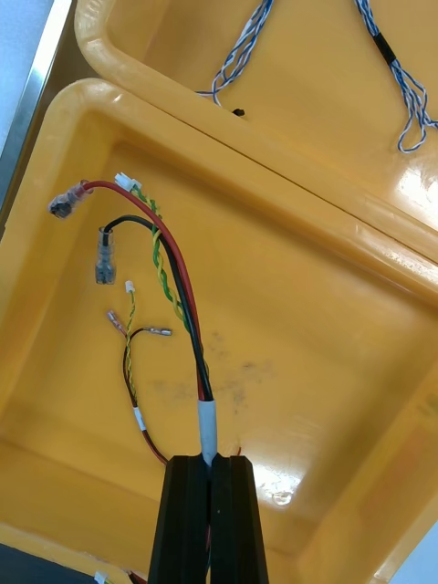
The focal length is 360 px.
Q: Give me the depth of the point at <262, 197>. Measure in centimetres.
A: roughly 19.8cm
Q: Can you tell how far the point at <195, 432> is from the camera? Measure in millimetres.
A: roughly 302mm
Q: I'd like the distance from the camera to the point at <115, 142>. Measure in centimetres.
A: roughly 23.9cm
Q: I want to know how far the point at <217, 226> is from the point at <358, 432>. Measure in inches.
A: roughly 8.4in
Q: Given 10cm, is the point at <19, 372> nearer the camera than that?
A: no
